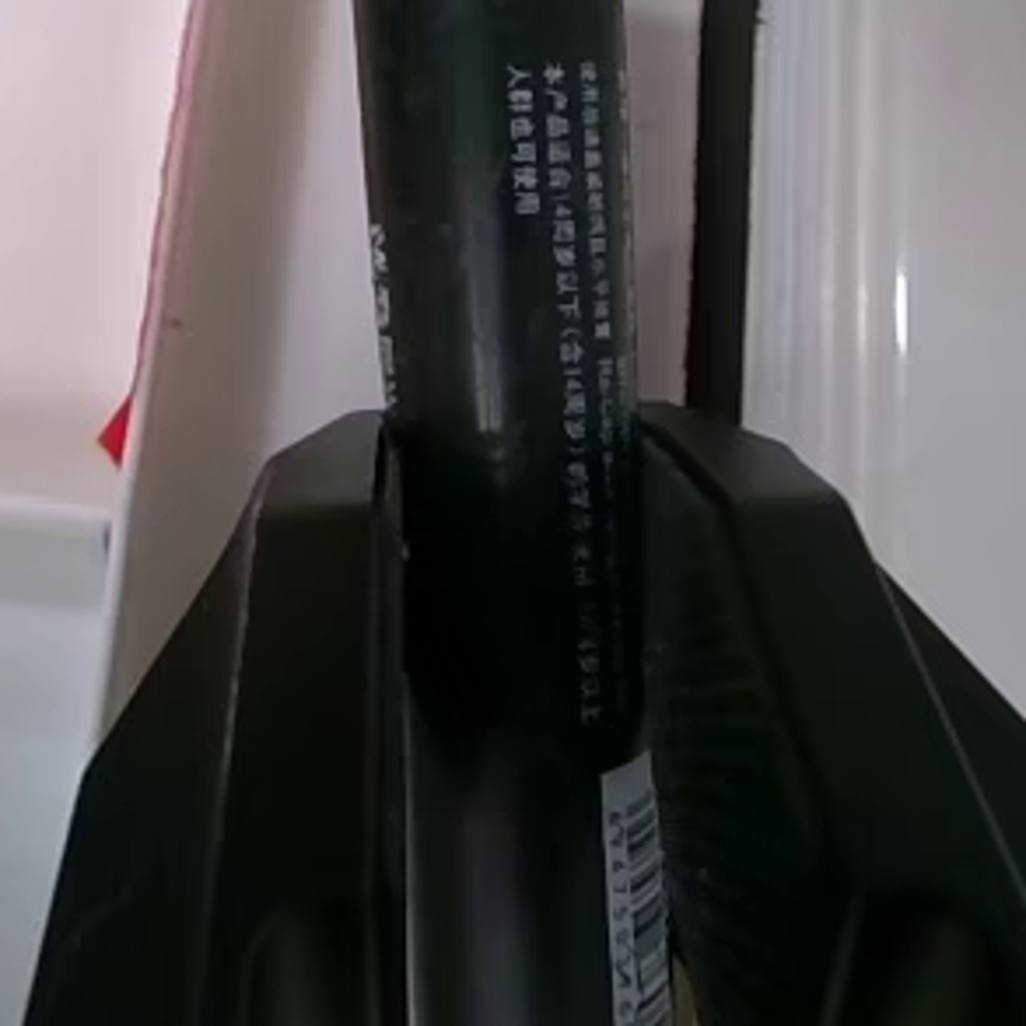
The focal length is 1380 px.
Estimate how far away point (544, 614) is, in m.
0.091
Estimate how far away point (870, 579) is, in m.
0.073
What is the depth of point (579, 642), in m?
0.091
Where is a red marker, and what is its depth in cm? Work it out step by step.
Pixel: (488, 201)
Endpoints: (379, 341), (631, 329)
Span in the image = sqrt((631 - 379)^2 + (341 - 329)^2) = 252 px
Actual span ≈ 1.7 cm
Distance from the camera = focal length * actual span / span in the image = 1380 * 1.7 / 252 = 9.3 cm
